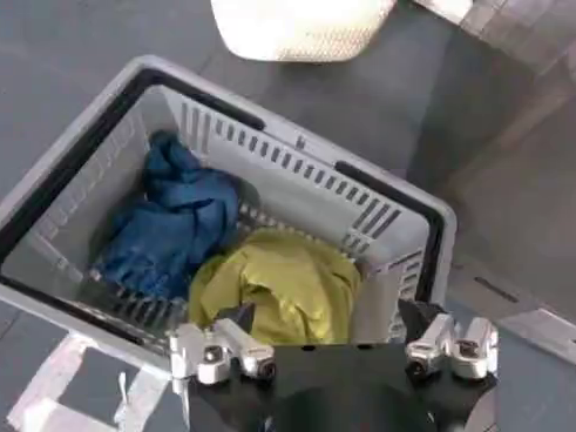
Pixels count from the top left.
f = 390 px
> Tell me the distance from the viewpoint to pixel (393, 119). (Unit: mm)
810 millimeters.
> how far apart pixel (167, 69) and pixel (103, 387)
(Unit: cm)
42.9 centimeters.
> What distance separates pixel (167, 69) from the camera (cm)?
51.0 centimeters.
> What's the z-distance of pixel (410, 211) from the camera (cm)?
49.2 centimeters.
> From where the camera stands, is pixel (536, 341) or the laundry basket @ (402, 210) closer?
The laundry basket @ (402, 210).
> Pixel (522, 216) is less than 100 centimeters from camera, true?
Yep.
